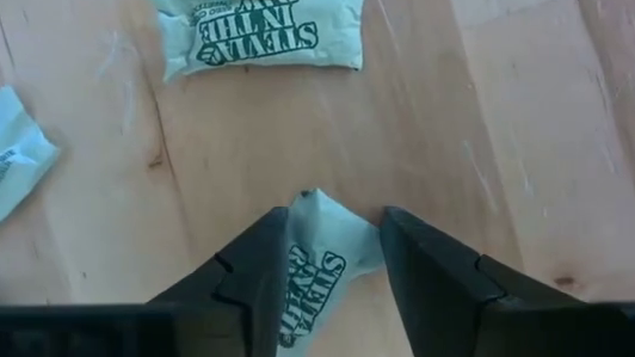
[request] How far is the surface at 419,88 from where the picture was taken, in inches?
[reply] 4 inches
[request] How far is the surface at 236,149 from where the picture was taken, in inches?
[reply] 4 inches
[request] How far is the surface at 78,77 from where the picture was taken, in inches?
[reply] 4 inches
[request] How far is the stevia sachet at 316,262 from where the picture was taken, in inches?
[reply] 4 inches
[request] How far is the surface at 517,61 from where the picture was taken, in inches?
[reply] 4 inches
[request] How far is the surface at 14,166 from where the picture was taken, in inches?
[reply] 4 inches
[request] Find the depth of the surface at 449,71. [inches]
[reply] 4 inches
